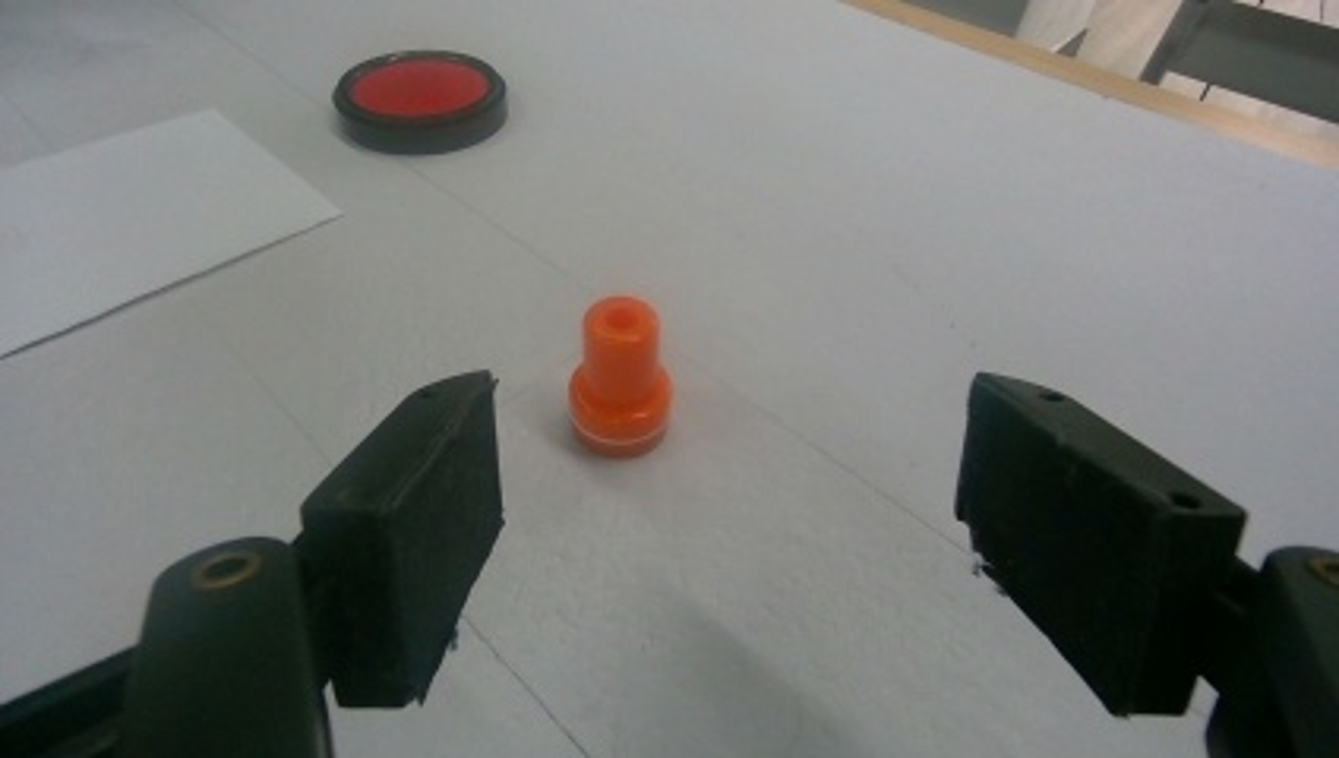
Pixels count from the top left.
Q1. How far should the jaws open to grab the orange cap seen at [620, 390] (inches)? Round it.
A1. around 1 in

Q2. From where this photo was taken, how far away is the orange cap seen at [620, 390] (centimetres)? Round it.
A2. around 16 cm

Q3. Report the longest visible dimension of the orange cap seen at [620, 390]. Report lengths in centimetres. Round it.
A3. around 4 cm

